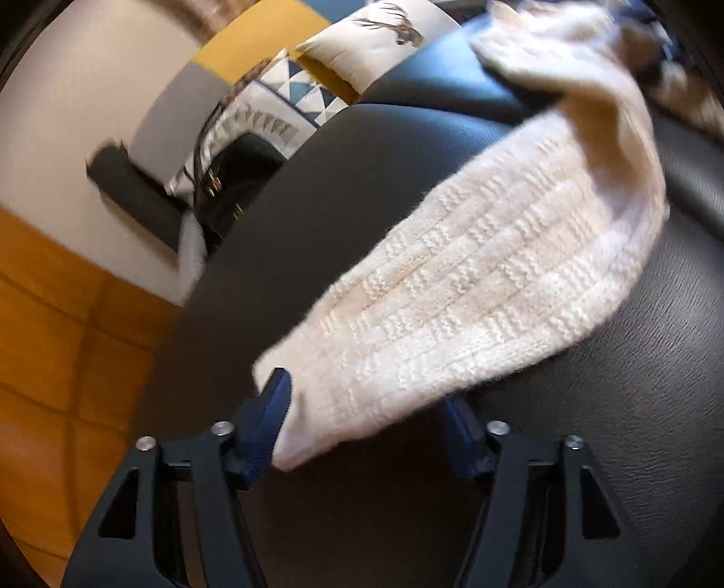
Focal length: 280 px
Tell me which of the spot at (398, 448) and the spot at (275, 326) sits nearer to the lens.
The spot at (398, 448)

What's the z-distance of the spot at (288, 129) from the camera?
~608 mm

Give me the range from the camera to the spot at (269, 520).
~156 mm

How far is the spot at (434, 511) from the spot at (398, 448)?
~40 mm

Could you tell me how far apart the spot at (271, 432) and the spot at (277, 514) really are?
~129 mm

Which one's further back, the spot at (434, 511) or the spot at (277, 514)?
The spot at (277, 514)

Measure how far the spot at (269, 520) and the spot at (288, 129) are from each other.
~770 mm

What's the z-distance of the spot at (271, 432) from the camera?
~91 mm

